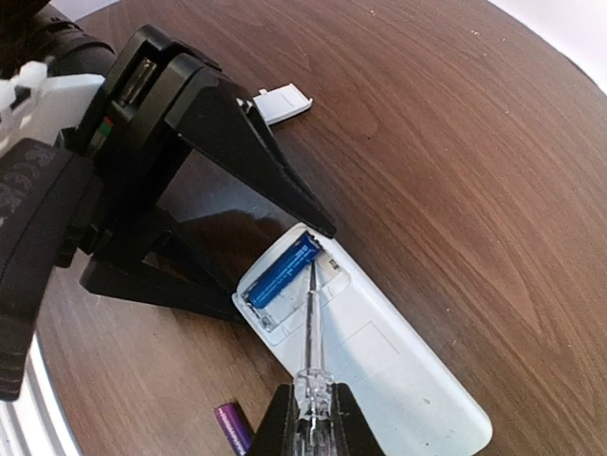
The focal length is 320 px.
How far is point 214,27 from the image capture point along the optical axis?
0.294 meters

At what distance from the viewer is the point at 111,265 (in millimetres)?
108

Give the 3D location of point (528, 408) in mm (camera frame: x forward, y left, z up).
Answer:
(139, -132, -109)

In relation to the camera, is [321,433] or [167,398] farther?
[167,398]

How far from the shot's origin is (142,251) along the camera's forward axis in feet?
0.430

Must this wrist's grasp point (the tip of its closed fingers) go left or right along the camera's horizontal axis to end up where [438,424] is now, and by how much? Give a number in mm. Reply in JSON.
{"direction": "right", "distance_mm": 52}

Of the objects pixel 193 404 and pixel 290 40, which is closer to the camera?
pixel 193 404

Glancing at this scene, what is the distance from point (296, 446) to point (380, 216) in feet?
0.480

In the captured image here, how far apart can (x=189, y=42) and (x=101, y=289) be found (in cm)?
27.4

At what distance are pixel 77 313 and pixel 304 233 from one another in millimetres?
148

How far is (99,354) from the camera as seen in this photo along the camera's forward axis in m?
0.145

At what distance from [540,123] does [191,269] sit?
1.087ft

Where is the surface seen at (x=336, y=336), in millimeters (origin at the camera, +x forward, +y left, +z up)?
(123, -11, -44)

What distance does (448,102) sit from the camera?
0.821 feet

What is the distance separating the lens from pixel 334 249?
5.03 inches

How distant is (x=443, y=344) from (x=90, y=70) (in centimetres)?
21.1

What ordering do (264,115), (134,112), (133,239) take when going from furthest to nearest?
(264,115), (133,239), (134,112)

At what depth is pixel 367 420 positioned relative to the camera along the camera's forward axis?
115 millimetres

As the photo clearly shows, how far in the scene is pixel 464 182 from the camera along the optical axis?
210mm

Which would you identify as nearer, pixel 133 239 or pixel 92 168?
pixel 92 168

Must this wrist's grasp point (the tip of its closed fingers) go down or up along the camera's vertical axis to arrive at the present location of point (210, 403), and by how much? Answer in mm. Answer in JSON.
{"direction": "down", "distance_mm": 34}

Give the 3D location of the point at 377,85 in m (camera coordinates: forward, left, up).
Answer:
(0.253, -0.059, 0.120)

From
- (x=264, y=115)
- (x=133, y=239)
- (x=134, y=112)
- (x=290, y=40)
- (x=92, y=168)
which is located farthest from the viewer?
(x=290, y=40)

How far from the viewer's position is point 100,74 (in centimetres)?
9.5

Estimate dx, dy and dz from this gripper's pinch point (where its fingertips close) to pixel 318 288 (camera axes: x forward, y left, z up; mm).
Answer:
(36, -2, 30)

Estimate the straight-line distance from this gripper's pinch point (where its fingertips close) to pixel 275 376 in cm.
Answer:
6.3

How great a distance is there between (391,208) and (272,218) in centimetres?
7.3
